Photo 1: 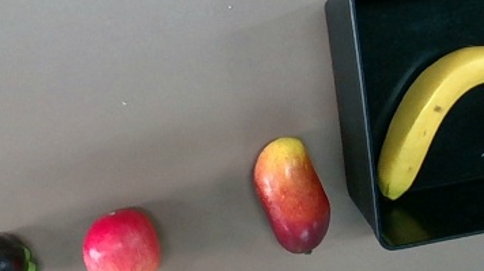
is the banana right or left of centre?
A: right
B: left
A
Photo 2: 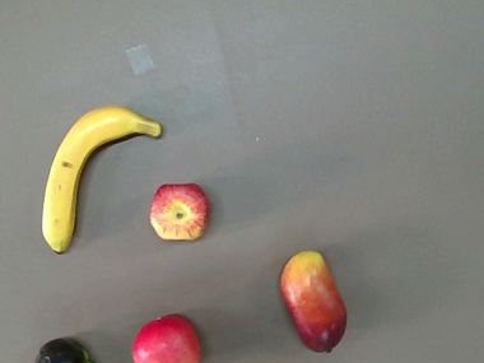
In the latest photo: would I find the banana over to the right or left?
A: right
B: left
B
